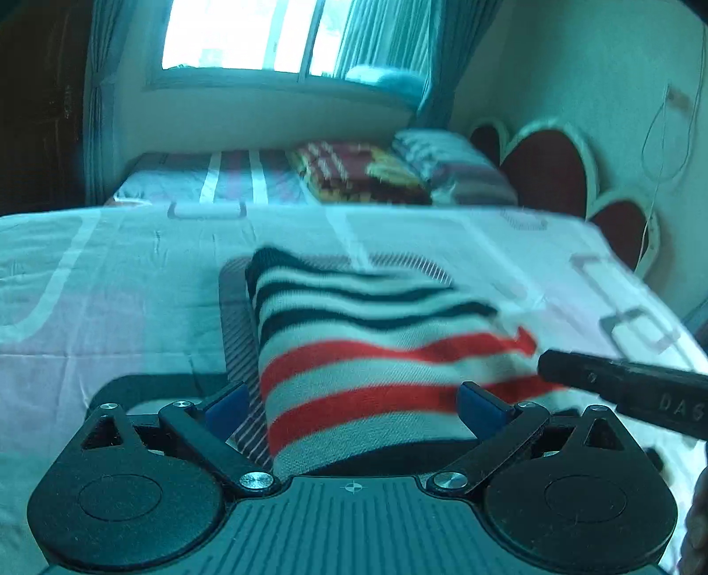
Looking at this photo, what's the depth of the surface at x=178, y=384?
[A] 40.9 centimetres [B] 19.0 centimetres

[B] 19.0 centimetres

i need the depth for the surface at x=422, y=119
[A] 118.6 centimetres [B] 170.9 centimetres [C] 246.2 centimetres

[B] 170.9 centimetres

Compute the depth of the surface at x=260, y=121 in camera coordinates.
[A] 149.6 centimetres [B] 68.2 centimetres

[A] 149.6 centimetres

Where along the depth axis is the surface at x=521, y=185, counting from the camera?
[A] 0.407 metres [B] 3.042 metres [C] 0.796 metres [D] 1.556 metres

[D] 1.556 metres

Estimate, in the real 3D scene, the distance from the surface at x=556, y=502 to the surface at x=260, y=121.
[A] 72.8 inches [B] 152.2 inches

[A] 72.8 inches

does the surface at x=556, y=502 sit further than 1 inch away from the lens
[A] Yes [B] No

[A] Yes

